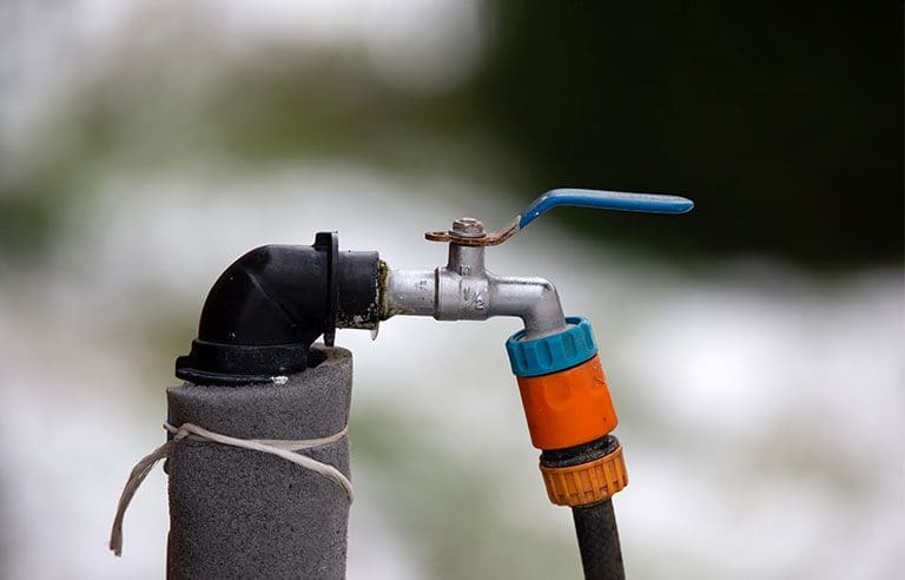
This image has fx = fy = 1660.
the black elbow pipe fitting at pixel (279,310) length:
88 mm.
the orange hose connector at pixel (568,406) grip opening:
33 mm.
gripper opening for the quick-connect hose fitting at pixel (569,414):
33 mm.
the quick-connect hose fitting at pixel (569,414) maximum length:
68 mm.
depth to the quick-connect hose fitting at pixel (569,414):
644 mm.
